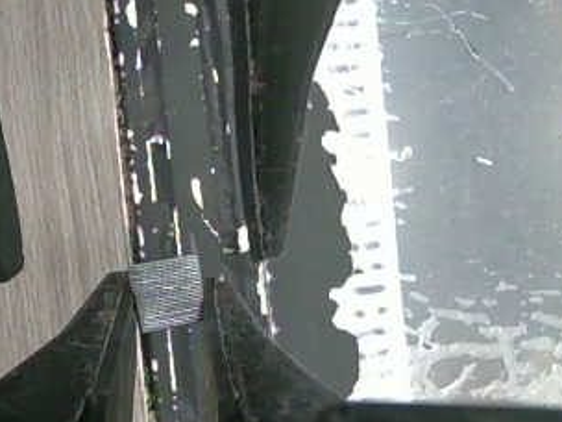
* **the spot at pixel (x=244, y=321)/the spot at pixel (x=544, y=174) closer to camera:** the spot at pixel (x=244, y=321)
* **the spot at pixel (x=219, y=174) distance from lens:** 14in
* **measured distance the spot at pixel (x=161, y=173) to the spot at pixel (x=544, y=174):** 8in
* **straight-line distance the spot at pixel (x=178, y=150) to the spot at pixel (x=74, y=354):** 10in
